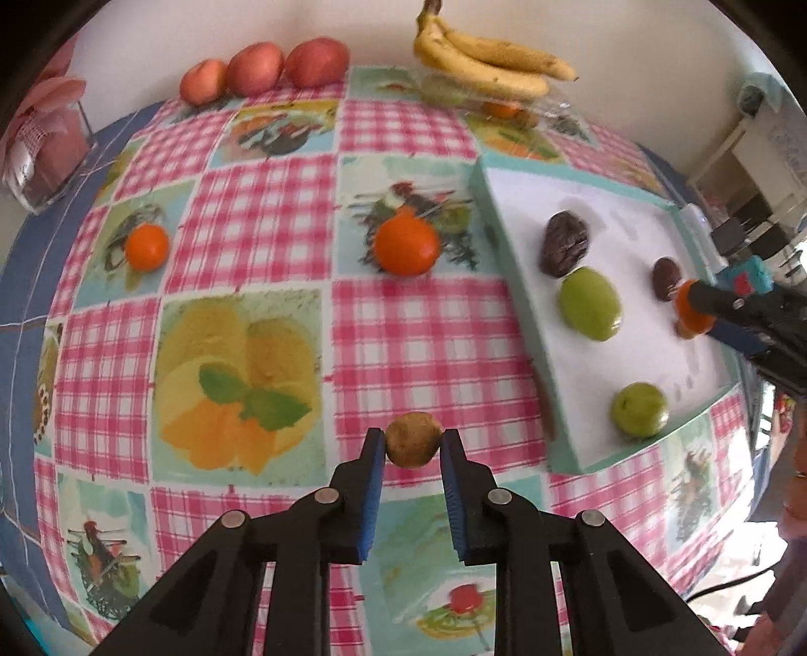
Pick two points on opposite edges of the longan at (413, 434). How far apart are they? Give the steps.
Real size ≈ 2.3 cm
Edges: (412, 411), (416, 468)
Apparent size = √((416 - 412)² + (468 - 411)²) = 57 px
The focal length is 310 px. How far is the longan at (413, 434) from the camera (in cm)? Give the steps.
Distance from the camera = focal length · real size / apparent size = 310 · 2.3 / 57 = 12.5 cm
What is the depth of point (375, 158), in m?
0.220
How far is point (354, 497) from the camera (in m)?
0.076
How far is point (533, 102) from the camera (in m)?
0.238
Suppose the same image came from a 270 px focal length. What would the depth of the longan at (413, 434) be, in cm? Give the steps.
Distance from the camera = focal length · real size / apparent size = 270 · 2.3 / 57 = 10.9 cm
